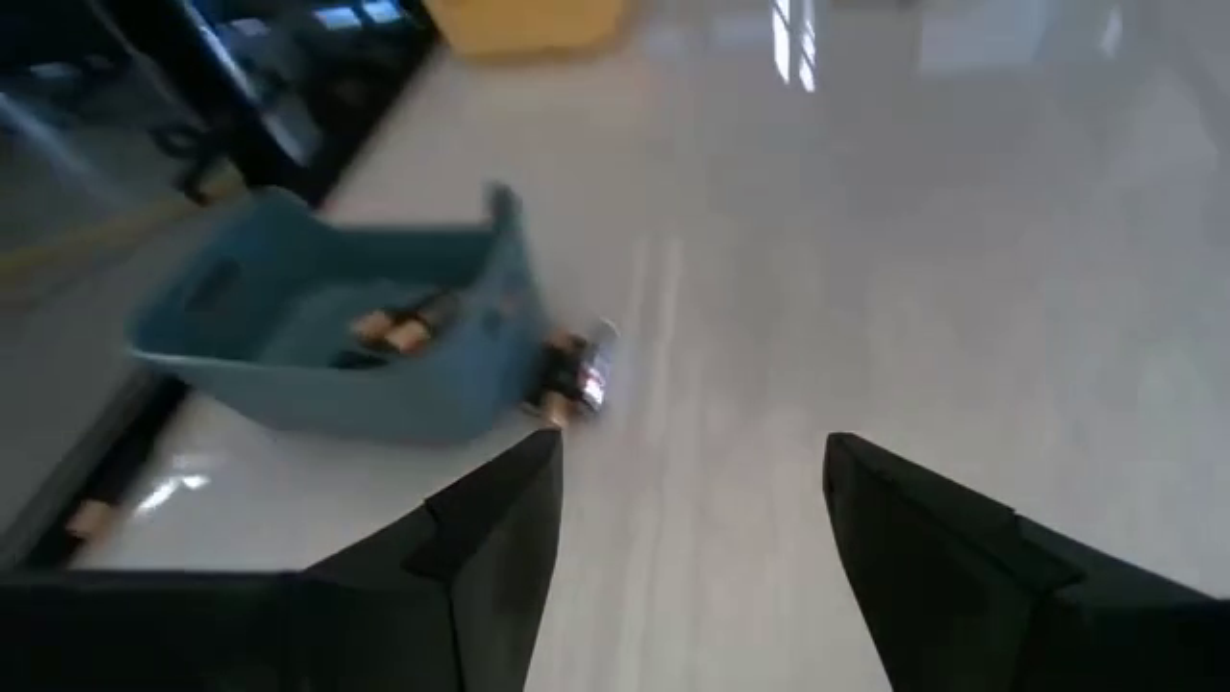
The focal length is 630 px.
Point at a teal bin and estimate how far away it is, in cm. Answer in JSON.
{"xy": [241, 329], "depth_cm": 30.2}
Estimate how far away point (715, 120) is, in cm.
36.4
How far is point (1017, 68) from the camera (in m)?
0.338
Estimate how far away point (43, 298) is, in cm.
204.2
